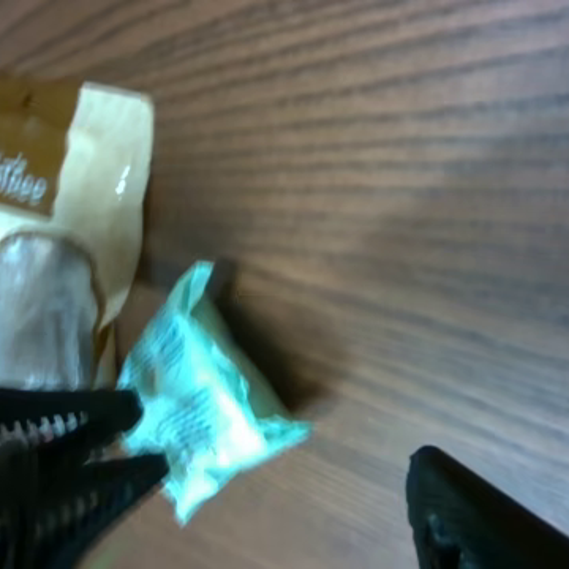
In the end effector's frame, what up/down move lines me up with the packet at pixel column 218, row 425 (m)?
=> Go 0.057 m down.
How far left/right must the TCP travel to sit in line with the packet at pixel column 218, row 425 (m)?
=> Best guess: 0.007 m to the left.
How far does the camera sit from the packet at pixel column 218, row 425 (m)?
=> Close to 0.191 m.
